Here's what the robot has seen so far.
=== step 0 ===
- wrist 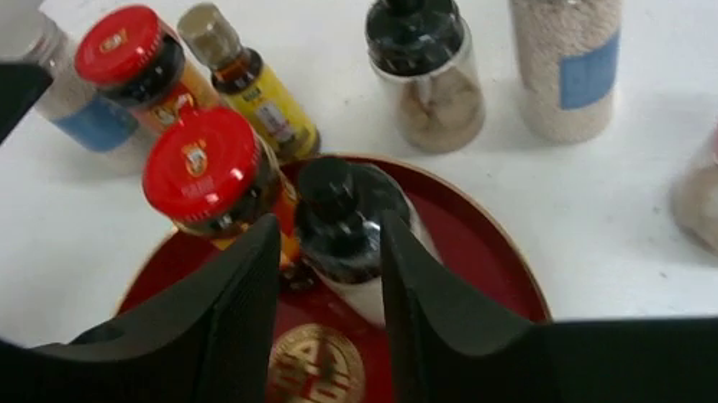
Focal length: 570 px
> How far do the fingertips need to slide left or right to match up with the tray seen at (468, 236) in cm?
8.4 cm to the right.
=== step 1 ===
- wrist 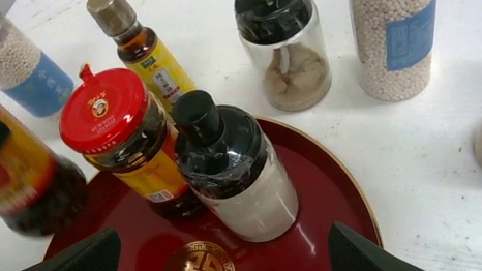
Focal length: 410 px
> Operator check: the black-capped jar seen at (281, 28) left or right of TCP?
Right, judging by the image.
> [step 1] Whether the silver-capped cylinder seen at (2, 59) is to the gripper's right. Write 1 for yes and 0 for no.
0
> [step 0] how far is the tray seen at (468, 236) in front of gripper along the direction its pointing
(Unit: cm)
Around 11.2 cm to go.
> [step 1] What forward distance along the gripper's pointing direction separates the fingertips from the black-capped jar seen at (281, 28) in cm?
I'd say 19.8 cm.
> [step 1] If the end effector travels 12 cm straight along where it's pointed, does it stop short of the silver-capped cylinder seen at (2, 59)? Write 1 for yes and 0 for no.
1
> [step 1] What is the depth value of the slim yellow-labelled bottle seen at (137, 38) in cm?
Estimated at 32.8 cm.
